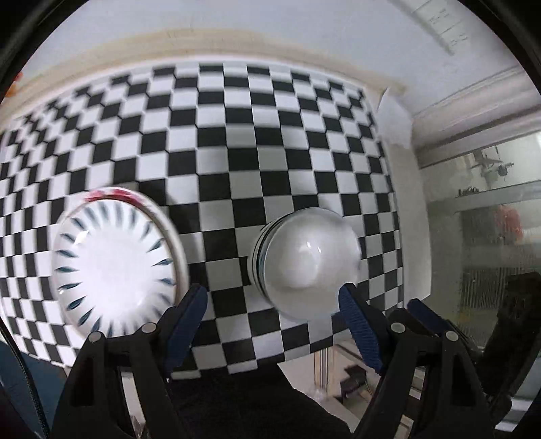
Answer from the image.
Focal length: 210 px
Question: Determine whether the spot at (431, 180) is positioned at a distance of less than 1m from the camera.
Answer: Yes.

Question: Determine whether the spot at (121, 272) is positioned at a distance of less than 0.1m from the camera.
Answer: No.

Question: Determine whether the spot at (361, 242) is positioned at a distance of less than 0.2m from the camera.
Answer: No.

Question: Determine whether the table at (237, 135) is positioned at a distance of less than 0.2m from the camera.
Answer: No.

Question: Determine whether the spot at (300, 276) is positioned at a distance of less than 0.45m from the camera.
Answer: Yes.

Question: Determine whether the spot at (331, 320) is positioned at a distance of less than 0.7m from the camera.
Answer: Yes.

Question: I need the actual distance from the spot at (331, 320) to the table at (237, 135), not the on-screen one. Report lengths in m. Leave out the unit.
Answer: 0.307

